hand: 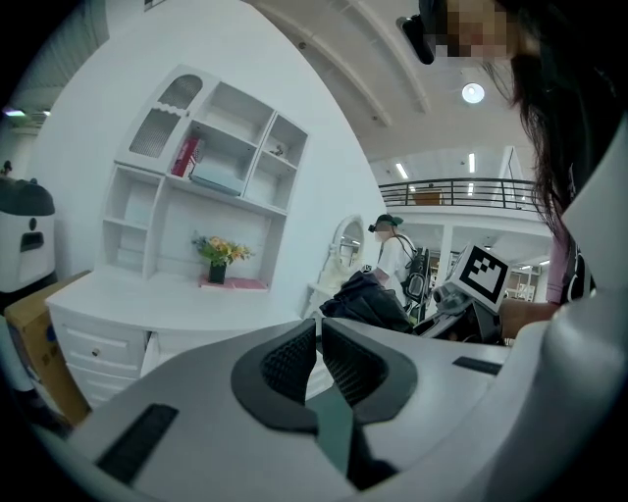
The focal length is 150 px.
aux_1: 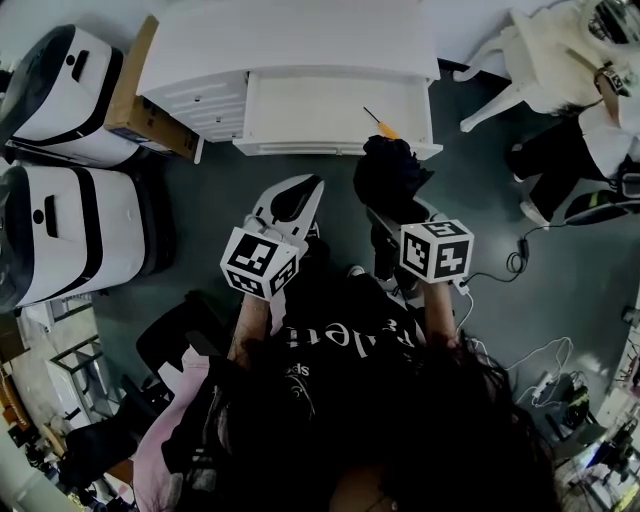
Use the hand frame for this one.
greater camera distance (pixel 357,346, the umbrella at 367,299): umbrella at 367,299
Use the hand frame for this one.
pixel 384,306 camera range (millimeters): 175
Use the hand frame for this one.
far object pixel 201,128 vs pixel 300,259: pixel 300,259
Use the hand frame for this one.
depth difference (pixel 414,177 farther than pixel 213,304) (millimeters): 4242
